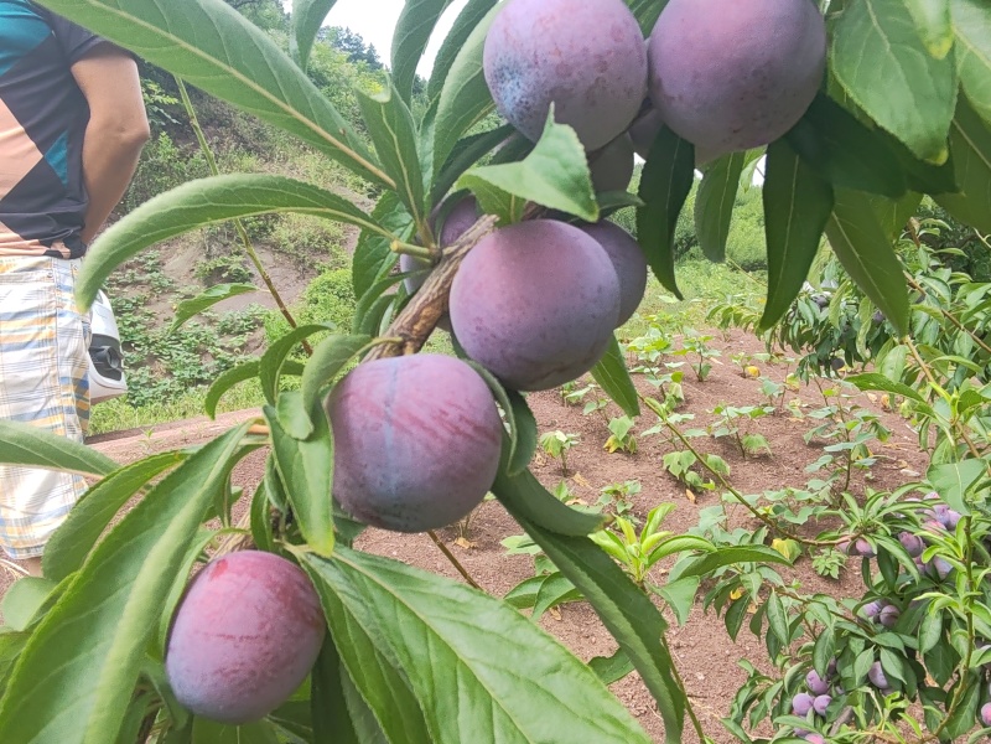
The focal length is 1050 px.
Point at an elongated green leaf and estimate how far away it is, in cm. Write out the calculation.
Pixel: (205, 213)
Edge pixels: (91, 248), (348, 201)
Apparent size = √((348 - 91)² + (248 - 201)²) = 261 px
Real size ≈ 7.6 cm
Distance from the camera = focal length × real size / apparent size = 1050 × 7.6 / 261 = 30.6 cm
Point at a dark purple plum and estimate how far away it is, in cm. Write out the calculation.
Pixel: (413, 442)
Edge pixels: (384, 528), (442, 356)
Apparent size = √((442 - 384)² + (528 - 356)²) = 182 px
Real size ≈ 5.1 cm
Distance from the camera = focal length × real size / apparent size = 1050 × 5.1 / 182 = 29.4 cm
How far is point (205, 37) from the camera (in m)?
0.30
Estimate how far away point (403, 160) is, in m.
0.33
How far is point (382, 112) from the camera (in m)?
0.31
